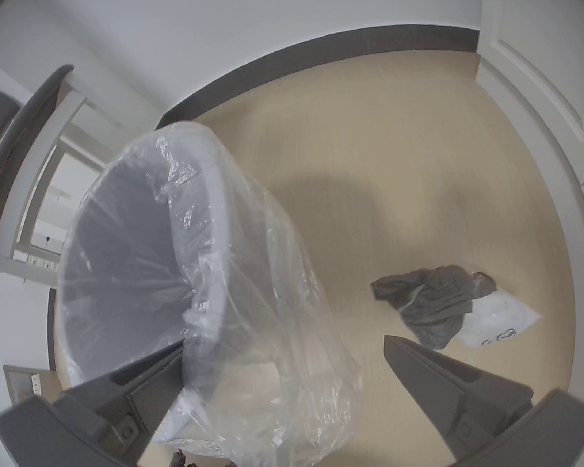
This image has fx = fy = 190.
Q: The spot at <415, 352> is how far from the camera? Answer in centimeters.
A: It's roughly 6.2 centimeters from the lens.
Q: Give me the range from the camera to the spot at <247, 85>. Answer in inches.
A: It's 22.5 inches away.
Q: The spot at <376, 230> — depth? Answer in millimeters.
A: 283 millimeters, roughly.
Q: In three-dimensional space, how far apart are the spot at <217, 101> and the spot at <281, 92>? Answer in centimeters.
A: roughly 28.0 centimeters
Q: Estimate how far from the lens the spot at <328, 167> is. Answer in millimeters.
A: The spot at <328, 167> sits about 354 millimeters away.
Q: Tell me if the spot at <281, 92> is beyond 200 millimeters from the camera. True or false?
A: true
